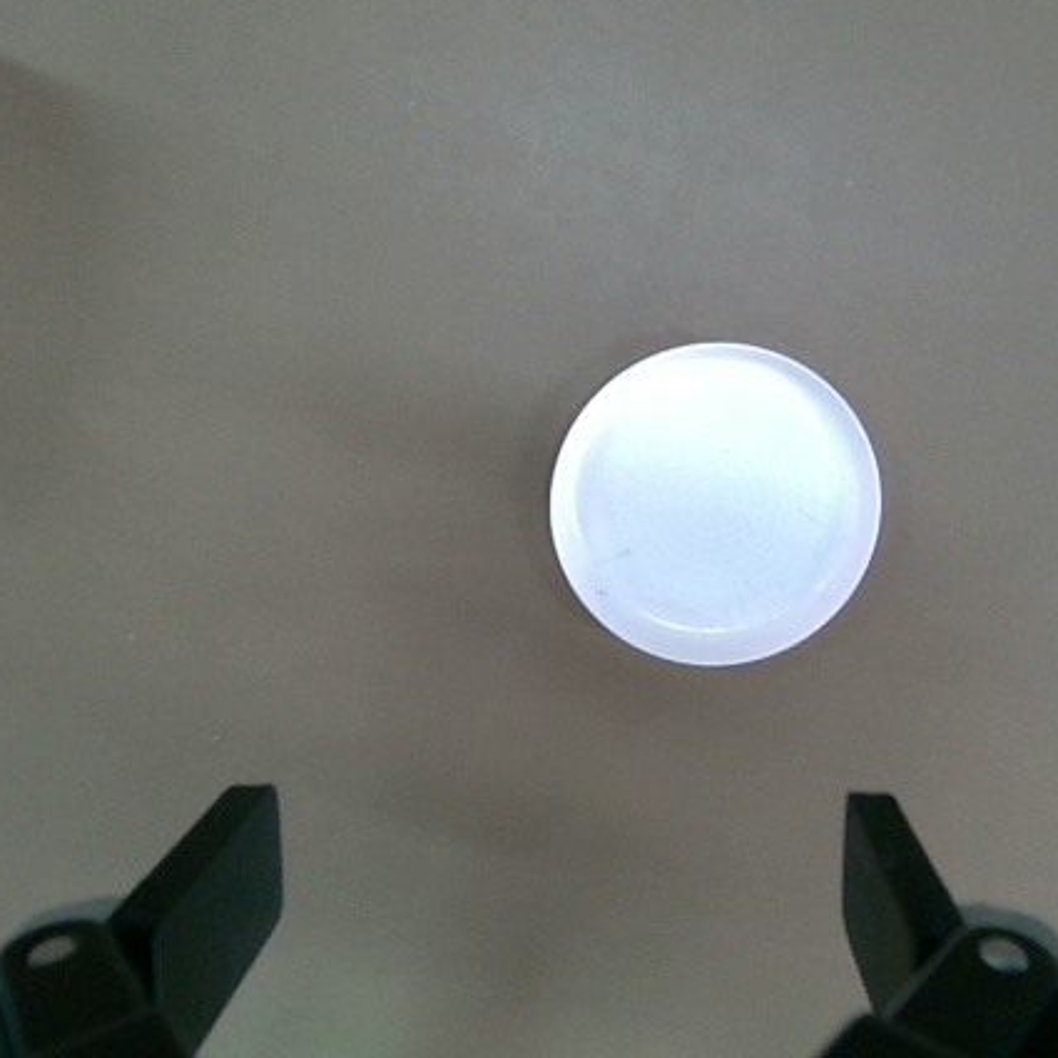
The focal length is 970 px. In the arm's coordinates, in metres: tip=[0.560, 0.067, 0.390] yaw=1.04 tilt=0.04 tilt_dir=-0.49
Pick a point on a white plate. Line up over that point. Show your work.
White plate: pixel (715, 479)
Spot straight below the gripper: (609, 463)
Error right in the picture: about 0.061 m
Error up in the picture: about -0.011 m
Picture right, in the arm's axes = (cos(yaw), sin(yaw)) = (cos(1.04), sin(1.04)) = (0.506, 0.862)
Picture up, in the arm's axes = (-sin(yaw), cos(yaw)) = (-0.862, 0.506)
Move = error right * picture right + error up * picture up = 0.061 * (0.506, 0.862) + (-0.011) * (-0.862, 0.506) = (0.040, 0.047) m
Target = tip + move = (0.560, 0.067) + (0.040, 0.047) = (0.600, 0.114) m
Length of the move = sqrt(0.040^2 + 0.047^2) = 0.062 m
Lined up to begin with (within 0.02 m)? 0.062 >= 0.02, so no
